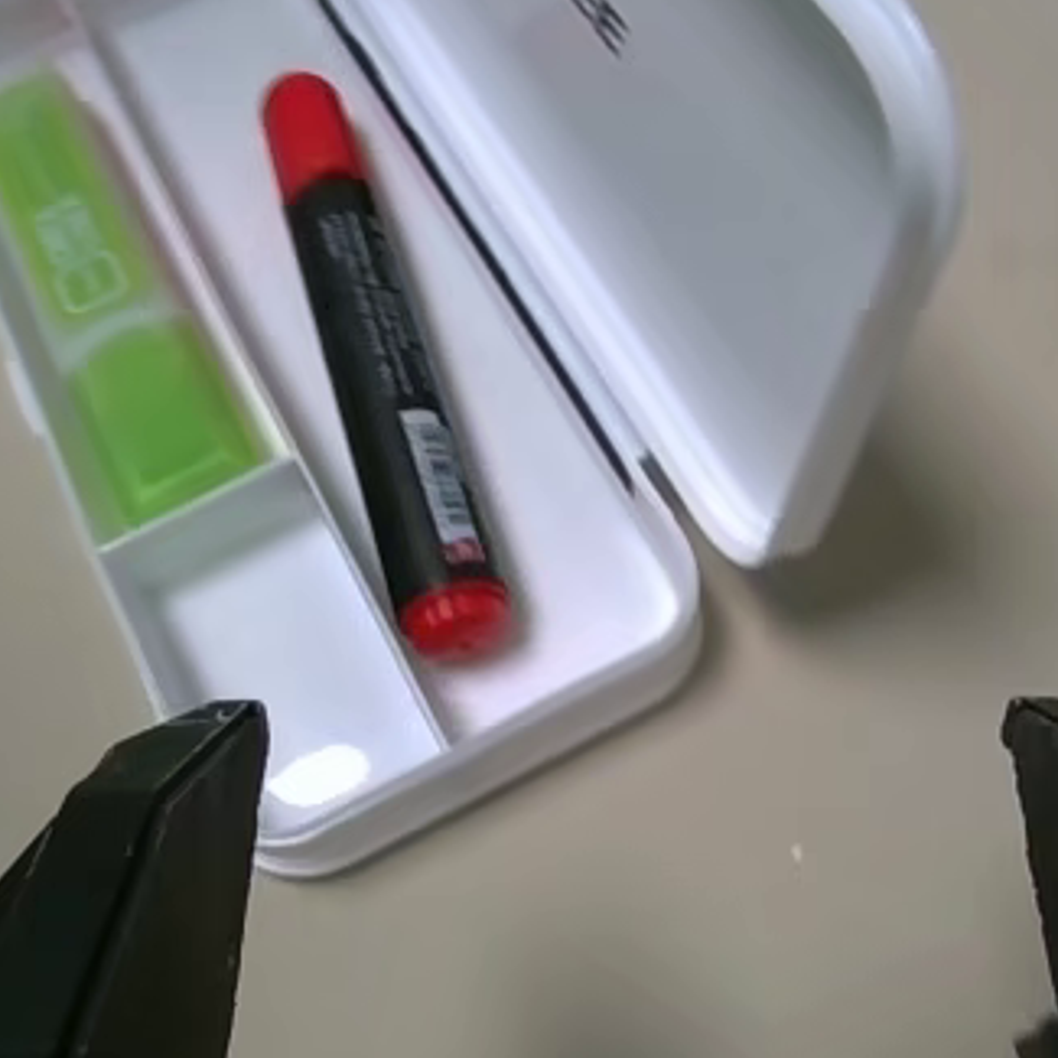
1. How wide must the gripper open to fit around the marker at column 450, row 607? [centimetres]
1.7 centimeters
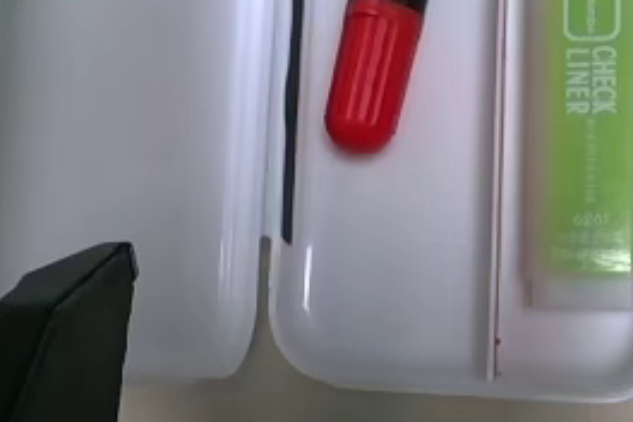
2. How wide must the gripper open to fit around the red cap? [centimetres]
1.6 centimeters
